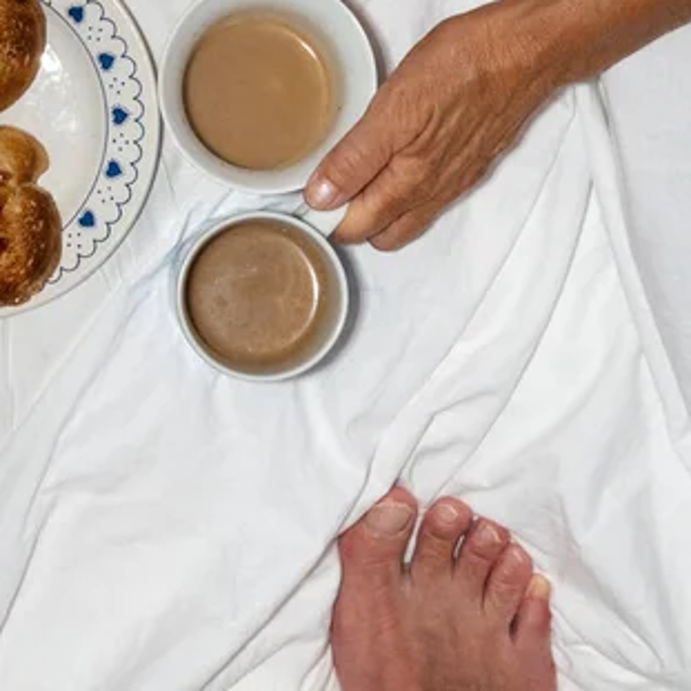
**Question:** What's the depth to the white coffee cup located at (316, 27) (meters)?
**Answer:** The z-distance from the camera to the white coffee cup located at (316, 27) is 0.852 m.

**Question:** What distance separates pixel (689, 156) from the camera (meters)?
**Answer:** Pixel (689, 156) appears at a camera distance of 0.894 m.

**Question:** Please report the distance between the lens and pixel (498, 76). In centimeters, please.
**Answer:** Relative to the camera, pixel (498, 76) sits at a depth of 81.4 cm.

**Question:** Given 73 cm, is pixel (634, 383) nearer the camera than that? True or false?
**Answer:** False

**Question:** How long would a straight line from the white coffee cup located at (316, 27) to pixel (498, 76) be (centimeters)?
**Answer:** distance from the white coffee cup located at (316, 27) to pixel (498, 76) is roughly 9.4 cm

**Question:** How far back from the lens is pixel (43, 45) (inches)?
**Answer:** Pixel (43, 45) sits 35.7 in from the camera.

